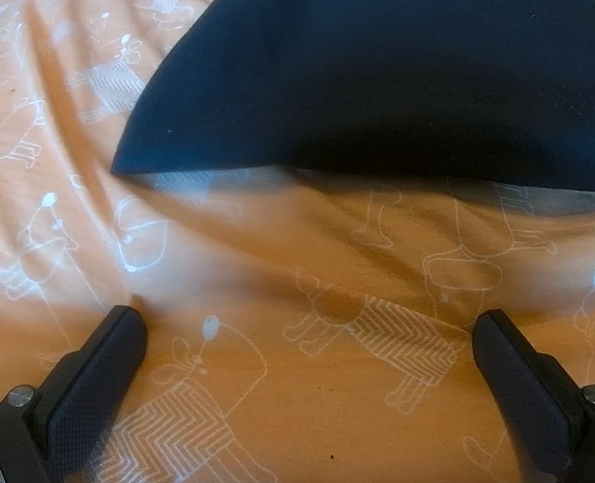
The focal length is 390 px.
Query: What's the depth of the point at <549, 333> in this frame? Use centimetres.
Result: ~10 centimetres
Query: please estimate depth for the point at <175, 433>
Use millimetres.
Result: ~92 millimetres
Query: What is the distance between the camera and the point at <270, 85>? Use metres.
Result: ~0.14 metres
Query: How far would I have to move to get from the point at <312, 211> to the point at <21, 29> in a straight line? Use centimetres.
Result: ~27 centimetres
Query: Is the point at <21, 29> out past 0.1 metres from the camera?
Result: Yep
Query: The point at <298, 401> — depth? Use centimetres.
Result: ~10 centimetres
